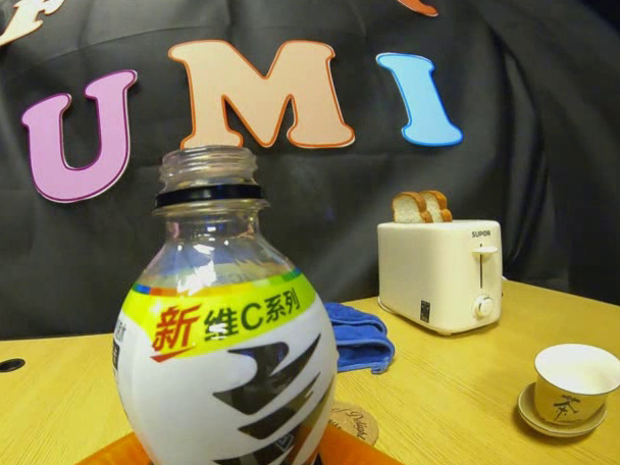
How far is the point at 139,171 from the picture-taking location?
55.0 cm

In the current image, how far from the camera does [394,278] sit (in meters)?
0.519

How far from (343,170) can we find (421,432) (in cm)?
58.1

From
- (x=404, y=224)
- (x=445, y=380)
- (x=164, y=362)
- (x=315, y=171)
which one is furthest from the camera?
(x=315, y=171)

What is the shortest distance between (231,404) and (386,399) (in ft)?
0.832

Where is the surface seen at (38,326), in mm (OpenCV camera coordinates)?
(-537, 199, 458)

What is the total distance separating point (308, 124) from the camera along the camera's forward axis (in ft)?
2.123

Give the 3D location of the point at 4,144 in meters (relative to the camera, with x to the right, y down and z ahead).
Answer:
(-0.626, -0.260, 0.450)

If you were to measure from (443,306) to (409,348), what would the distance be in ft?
0.254

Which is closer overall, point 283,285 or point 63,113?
point 283,285

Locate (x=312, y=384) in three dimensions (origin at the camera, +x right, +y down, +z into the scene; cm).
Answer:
(0.2, 4.1, 7.1)

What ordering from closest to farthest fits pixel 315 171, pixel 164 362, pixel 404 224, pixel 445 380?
pixel 164 362, pixel 445 380, pixel 404 224, pixel 315 171

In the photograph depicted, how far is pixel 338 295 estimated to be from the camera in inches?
25.89

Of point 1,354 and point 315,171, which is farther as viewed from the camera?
point 315,171

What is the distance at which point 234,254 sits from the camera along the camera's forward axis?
76mm

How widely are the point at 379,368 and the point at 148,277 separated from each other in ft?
1.015

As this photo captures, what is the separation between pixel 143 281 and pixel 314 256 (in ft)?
1.931

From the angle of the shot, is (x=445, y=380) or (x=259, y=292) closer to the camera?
(x=259, y=292)

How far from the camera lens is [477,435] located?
0.597 feet

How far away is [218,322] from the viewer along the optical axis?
0.064m

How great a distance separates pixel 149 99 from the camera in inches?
21.69

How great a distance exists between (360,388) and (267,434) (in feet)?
0.841

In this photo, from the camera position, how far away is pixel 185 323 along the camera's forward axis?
2.45 inches
